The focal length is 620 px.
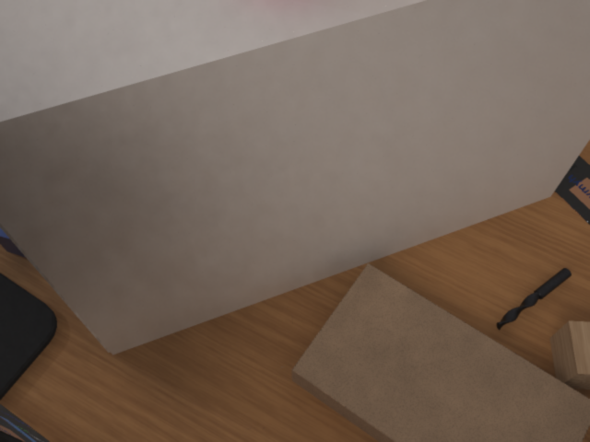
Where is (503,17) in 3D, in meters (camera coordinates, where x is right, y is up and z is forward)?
(0.121, 0.118, 0.362)

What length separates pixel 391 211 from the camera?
0.53 meters

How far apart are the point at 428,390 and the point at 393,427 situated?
42 millimetres

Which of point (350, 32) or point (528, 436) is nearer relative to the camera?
point (350, 32)

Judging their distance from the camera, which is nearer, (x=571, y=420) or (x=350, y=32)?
(x=350, y=32)

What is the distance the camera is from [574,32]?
40.3cm

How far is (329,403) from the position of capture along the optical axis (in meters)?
0.53

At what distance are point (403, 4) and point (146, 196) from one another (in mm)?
184

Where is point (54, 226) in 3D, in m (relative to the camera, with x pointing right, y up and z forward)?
(-0.142, -0.003, 0.368)

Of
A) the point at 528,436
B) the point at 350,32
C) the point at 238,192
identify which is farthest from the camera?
the point at 528,436

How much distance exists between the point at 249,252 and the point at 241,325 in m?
0.11

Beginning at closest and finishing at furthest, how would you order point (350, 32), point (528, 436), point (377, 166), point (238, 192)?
point (350, 32)
point (238, 192)
point (377, 166)
point (528, 436)

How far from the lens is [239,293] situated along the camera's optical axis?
55.1cm

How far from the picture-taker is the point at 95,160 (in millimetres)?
333

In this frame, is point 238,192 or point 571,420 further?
point 571,420

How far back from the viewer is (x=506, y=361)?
52.1cm

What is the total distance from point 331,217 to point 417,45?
0.577ft

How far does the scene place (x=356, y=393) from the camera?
1.667 feet

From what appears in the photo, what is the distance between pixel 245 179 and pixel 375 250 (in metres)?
0.22

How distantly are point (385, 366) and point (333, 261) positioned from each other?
10.6 centimetres

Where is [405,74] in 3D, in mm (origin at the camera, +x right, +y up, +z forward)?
(66, 88, 372)

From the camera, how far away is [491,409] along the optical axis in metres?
0.50

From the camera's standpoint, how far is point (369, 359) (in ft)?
1.71
